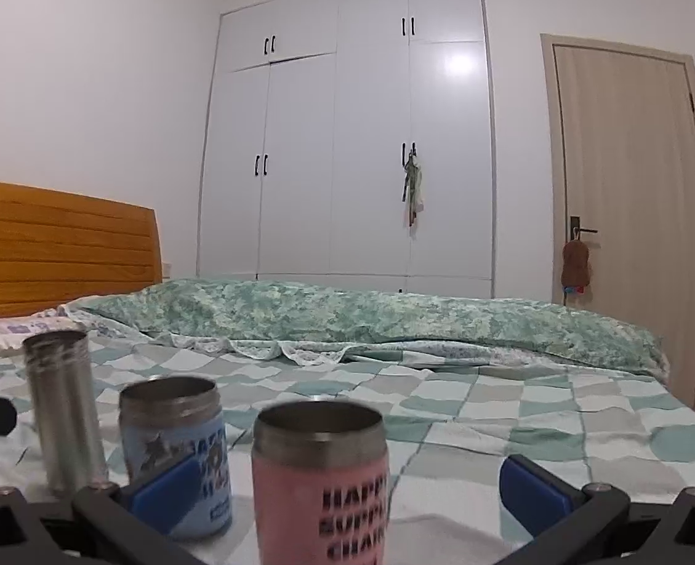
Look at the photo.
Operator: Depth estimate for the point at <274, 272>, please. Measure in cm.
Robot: It's 260.2 centimeters away.
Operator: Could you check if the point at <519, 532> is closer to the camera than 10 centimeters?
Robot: No
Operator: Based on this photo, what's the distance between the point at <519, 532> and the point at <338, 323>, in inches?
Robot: 36.4 inches or so.
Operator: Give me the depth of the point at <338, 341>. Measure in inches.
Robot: Depth: 45.3 inches.
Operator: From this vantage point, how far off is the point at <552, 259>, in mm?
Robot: The camera is 2127 millimeters from the point at <552, 259>.
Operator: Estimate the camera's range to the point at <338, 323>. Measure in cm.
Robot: Roughly 120.6 centimeters from the viewpoint.
